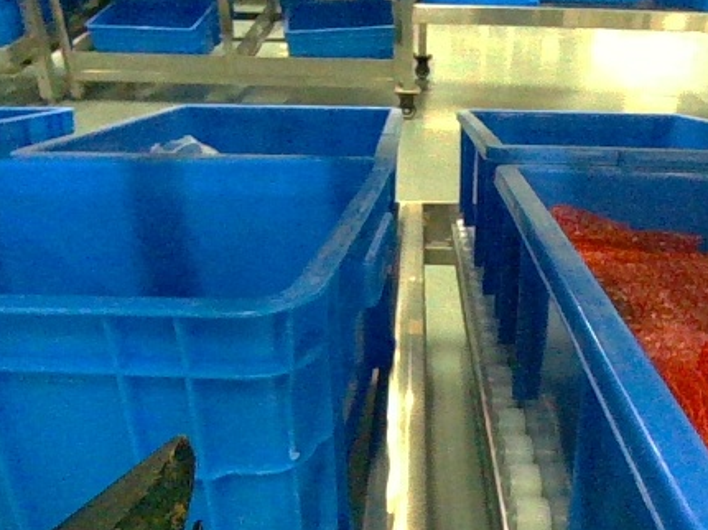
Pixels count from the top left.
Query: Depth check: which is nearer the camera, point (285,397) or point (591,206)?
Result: point (285,397)
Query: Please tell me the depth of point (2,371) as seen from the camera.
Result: 0.266 metres
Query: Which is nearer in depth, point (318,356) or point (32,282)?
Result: point (318,356)
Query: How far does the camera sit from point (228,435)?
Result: 0.270 metres
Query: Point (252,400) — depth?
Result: 0.264 metres
